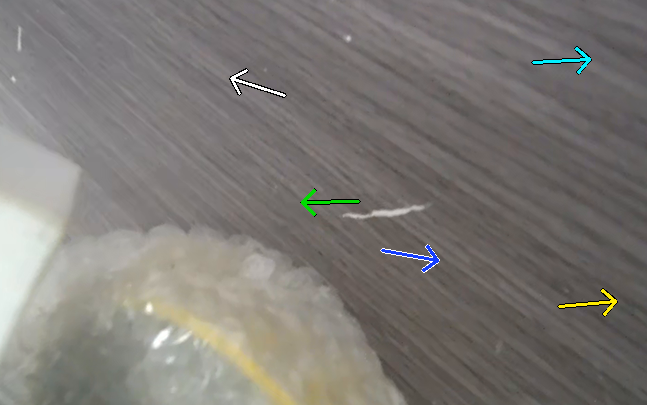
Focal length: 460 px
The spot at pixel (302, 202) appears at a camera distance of 13.5 cm.
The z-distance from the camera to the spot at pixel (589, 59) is 9.6 cm.
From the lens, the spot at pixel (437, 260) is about 11.6 cm away.
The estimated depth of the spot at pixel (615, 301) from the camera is 9.7 cm.
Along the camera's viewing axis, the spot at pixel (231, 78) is 14.4 cm out.
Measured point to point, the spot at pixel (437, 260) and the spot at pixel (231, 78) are 8.0 cm apart.
